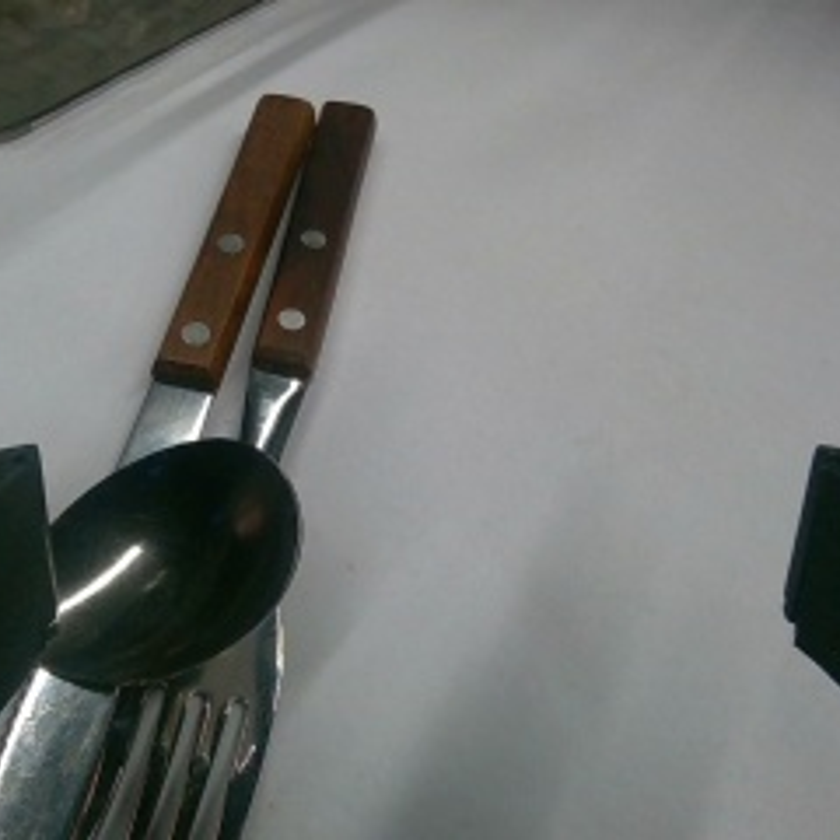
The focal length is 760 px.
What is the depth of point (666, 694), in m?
0.133
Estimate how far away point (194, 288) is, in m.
0.162
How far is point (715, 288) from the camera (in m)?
0.202
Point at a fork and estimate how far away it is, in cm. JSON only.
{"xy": [194, 726], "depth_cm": 11.3}
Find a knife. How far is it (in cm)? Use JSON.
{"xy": [57, 726], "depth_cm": 11.1}
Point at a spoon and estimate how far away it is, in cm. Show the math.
Location: (176, 537)
Endpoints: (115, 473), (208, 657)
Span in pixels = sqrt((208 - 115)**2 + (657 - 473)**2) = 206 px
Real span ~ 3.3 cm
Depth = focal length * real span / span in pixels = 760 * 3.3 / 206 = 12.2 cm
